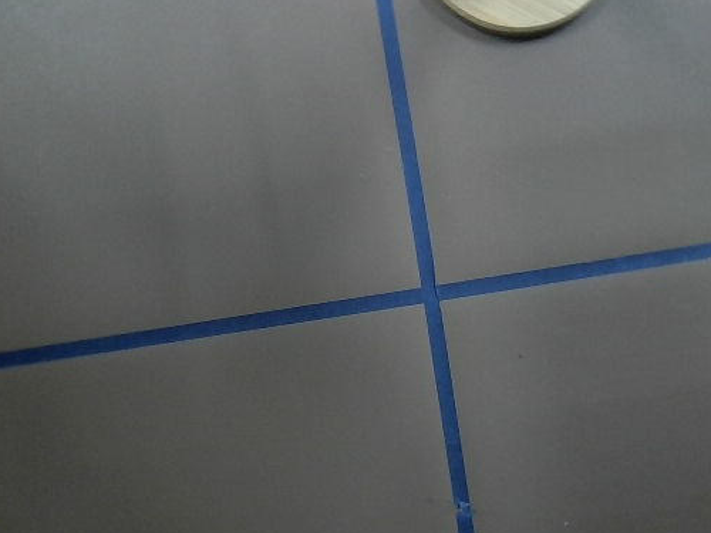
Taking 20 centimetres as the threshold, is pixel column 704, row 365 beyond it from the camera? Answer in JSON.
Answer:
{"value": true}
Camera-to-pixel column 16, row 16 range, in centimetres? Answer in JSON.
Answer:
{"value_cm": 40.7}
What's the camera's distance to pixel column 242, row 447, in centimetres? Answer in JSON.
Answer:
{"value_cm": 41.0}
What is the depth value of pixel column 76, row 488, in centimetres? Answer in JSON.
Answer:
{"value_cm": 41.6}
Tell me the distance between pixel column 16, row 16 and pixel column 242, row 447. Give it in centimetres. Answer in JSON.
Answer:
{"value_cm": 29.4}
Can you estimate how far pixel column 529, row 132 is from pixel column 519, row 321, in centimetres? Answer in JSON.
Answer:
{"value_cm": 11.6}
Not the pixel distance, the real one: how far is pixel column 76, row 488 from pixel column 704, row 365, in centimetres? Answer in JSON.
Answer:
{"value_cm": 39.2}
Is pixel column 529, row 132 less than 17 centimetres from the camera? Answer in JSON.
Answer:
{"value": false}
